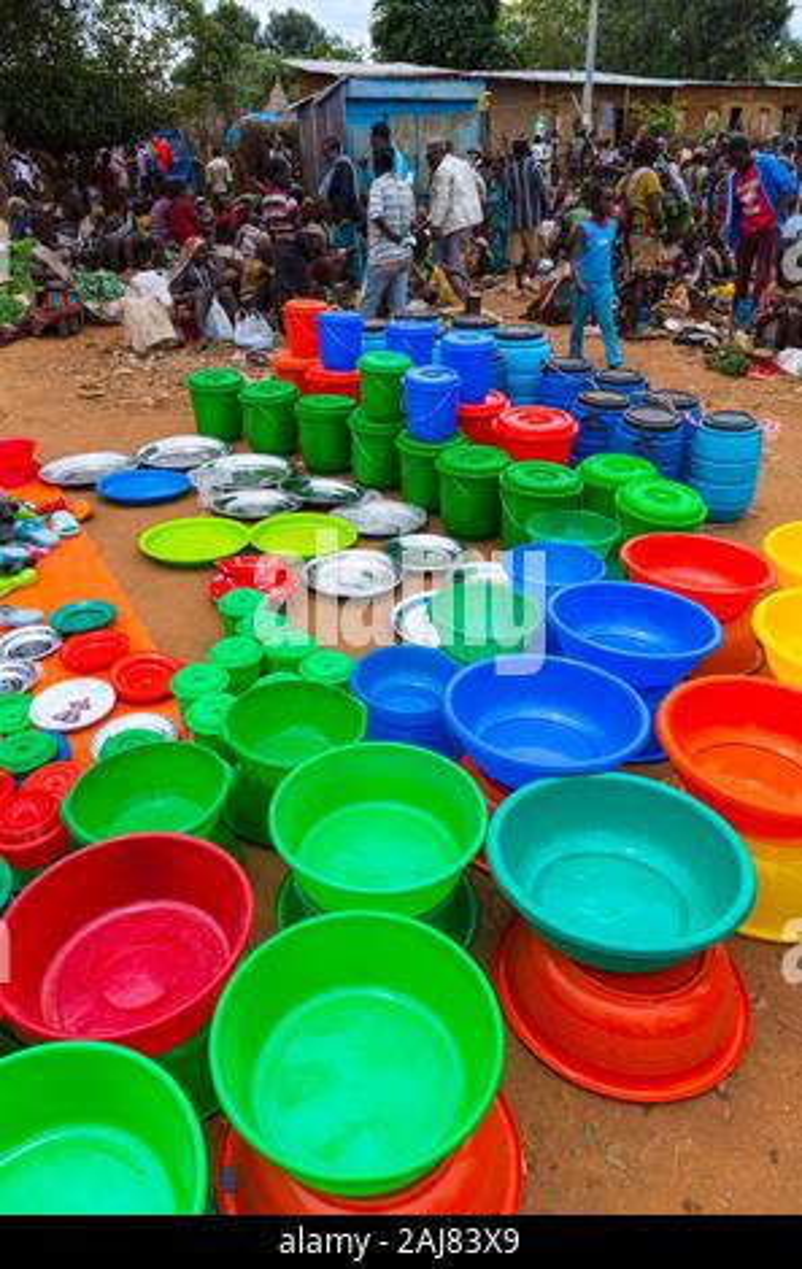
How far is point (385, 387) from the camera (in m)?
4.48
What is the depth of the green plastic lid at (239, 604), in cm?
345.0
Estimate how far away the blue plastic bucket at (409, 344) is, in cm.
469.5
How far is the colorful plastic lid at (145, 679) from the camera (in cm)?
317.5
